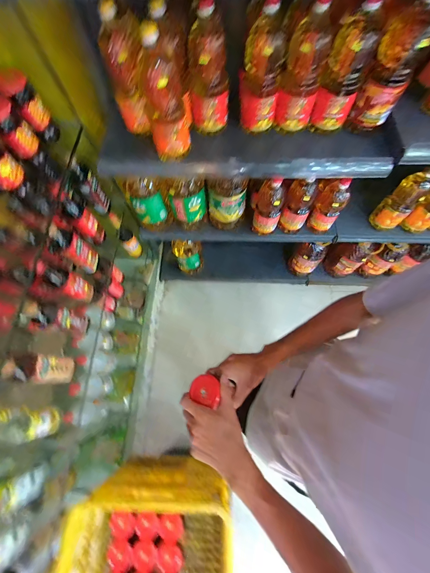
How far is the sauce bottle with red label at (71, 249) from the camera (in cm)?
74.0
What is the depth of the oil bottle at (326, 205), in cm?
90.0
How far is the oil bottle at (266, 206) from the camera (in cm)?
93.2
